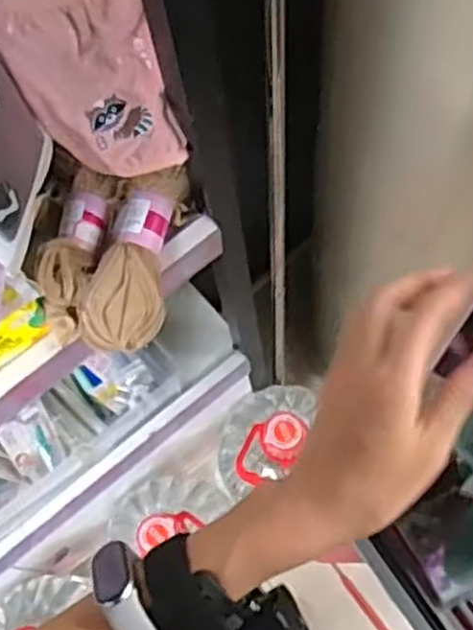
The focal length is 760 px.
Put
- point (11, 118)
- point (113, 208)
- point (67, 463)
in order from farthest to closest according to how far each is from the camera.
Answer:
point (67, 463) → point (113, 208) → point (11, 118)

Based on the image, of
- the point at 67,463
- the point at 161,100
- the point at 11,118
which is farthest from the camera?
the point at 67,463

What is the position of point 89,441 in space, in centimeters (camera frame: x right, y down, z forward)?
(-18.3, 16.0, 95.6)

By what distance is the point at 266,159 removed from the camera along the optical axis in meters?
0.810

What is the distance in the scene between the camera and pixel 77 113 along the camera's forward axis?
1.927 feet

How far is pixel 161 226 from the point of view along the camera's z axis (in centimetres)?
69.5

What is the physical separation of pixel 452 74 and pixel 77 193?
0.348m

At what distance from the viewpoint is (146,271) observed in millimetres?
665

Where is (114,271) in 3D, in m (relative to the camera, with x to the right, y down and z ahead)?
(-0.103, -0.035, 0.662)

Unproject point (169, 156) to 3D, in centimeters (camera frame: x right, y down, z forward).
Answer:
(-5.3, -12.6, 63.5)

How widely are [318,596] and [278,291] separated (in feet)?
1.702

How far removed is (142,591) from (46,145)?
1.190 ft

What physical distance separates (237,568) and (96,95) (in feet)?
1.248

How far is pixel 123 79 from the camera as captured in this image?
59.0 centimetres

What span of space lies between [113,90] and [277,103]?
205mm

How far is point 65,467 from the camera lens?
0.977 m

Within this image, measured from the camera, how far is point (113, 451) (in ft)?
3.339

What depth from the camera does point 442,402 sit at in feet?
1.171

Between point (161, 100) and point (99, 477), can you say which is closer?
point (161, 100)

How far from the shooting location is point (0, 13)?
51.6cm

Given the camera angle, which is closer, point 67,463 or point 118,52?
point 118,52

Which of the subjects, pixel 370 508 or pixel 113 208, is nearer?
pixel 370 508

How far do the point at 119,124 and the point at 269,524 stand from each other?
368 mm
